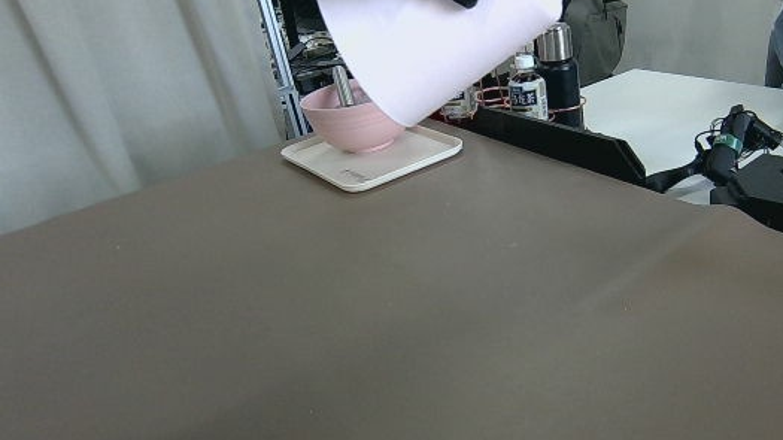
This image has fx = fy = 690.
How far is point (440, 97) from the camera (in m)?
0.386
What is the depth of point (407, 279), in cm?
77.2
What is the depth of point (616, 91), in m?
1.622
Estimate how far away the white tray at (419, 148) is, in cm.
116.0
